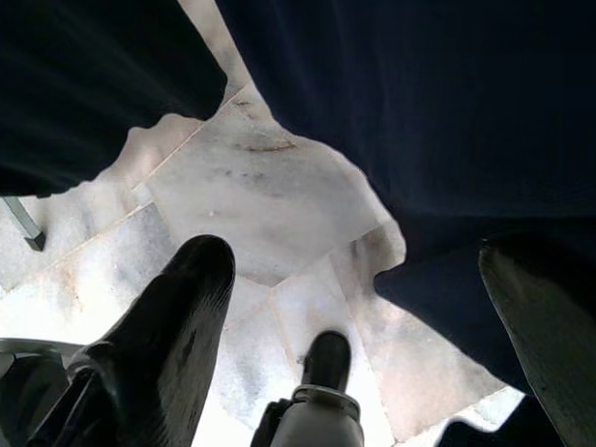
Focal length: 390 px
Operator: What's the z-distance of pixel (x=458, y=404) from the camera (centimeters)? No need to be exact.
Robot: The camera is 61 centimeters from pixel (x=458, y=404).
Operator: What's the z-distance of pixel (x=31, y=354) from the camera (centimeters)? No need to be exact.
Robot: The camera is 35 centimeters from pixel (x=31, y=354).
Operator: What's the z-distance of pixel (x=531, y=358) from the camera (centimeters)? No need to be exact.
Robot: The camera is 8 centimeters from pixel (x=531, y=358).
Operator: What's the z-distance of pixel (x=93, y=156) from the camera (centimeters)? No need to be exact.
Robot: The camera is 58 centimeters from pixel (x=93, y=156).
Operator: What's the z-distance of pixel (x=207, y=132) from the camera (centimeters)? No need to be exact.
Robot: The camera is 72 centimeters from pixel (x=207, y=132).
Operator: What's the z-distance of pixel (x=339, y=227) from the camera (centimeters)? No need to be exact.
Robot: The camera is 67 centimeters from pixel (x=339, y=227).
